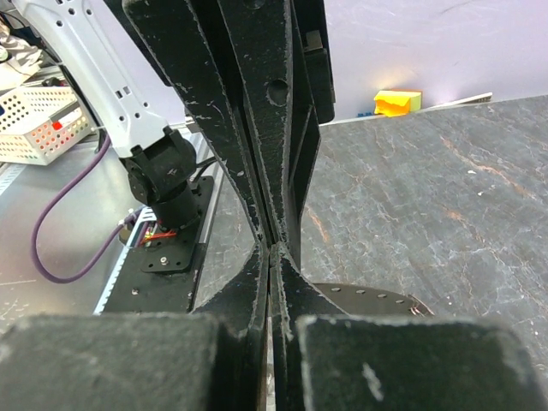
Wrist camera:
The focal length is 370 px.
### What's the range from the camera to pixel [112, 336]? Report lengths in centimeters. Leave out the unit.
3.3

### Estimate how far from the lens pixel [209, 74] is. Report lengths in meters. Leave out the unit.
0.126

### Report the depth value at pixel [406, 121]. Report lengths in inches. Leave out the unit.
25.9

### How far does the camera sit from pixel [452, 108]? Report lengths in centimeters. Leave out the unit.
66.0

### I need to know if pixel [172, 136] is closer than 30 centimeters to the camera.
no

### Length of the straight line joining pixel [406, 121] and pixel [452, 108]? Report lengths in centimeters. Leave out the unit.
8.8

